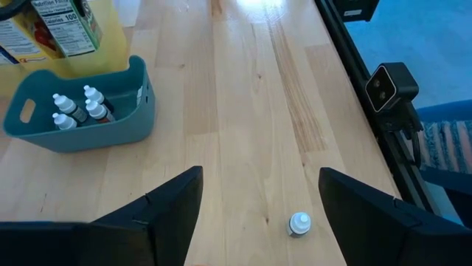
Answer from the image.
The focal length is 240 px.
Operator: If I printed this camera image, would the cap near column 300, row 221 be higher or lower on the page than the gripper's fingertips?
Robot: The cap near column 300, row 221 is lower in the camera image.
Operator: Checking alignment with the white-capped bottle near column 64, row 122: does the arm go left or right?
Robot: Left, judging by the image.
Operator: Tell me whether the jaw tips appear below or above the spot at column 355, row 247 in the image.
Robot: In the image, the jaw tips are above the spot at column 355, row 247.
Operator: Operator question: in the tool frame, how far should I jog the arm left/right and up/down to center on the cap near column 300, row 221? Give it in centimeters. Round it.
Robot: Shift 4 cm right and 8 cm down.
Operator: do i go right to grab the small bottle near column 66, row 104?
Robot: No
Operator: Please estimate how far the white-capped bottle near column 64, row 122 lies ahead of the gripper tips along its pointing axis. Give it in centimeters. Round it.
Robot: About 17 cm along the axis.
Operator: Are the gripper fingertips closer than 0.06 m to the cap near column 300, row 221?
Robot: No
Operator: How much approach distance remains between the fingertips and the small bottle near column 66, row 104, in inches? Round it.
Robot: 8 in along the approach axis.
